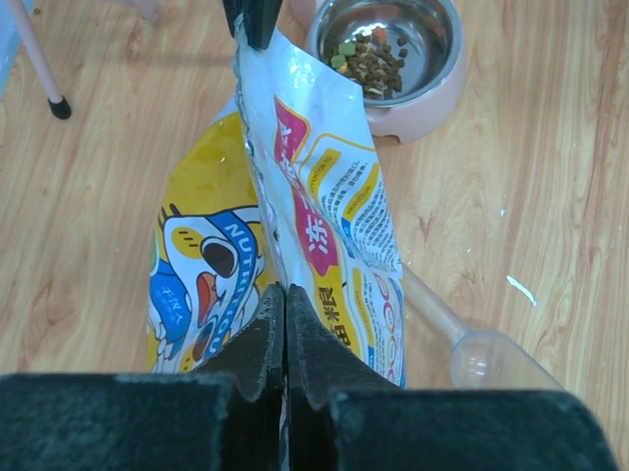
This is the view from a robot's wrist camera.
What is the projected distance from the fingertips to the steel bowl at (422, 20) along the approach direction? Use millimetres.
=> about 343 mm
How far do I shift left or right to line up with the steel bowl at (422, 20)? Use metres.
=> 0.125 m to the right
